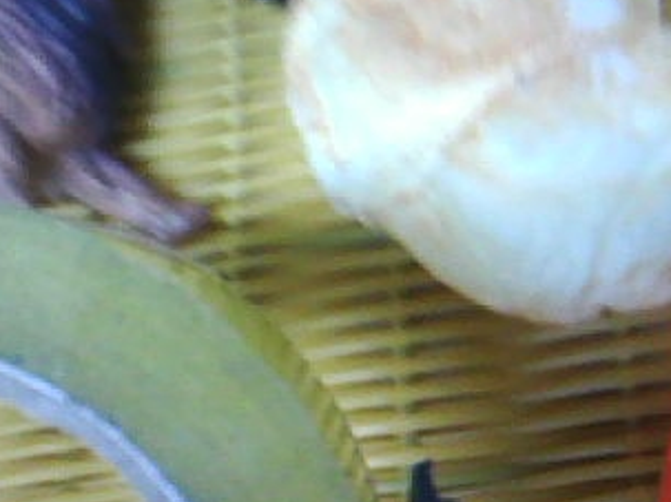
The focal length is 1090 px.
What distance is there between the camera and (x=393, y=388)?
20.8 cm

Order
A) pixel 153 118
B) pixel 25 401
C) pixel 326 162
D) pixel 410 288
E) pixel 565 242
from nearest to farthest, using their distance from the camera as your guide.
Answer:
pixel 25 401, pixel 565 242, pixel 326 162, pixel 410 288, pixel 153 118

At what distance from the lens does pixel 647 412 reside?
0.197m

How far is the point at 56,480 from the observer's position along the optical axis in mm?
216

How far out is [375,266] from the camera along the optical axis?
21.6 cm

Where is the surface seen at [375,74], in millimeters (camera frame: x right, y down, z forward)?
(6, -28, 176)

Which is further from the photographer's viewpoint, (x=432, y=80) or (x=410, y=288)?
(x=410, y=288)

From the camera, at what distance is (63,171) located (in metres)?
0.215

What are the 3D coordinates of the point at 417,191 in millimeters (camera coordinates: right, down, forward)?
(13, -9, 173)

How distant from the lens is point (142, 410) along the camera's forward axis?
0.285ft

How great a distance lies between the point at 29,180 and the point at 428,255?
0.083 meters

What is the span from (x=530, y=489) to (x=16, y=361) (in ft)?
0.431

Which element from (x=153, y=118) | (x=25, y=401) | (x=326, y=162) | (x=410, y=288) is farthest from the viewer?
(x=153, y=118)

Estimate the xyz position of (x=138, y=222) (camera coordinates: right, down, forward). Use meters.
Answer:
(-0.040, -0.006, 0.219)

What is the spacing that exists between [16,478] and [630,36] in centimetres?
14.3

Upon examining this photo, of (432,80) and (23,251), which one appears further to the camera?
(432,80)

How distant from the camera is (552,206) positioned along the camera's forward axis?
16.0cm

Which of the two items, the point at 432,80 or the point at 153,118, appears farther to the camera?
the point at 153,118

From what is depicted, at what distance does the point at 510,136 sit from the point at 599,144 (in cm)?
1.3

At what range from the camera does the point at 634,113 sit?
0.157 metres

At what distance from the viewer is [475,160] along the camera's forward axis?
0.165 metres
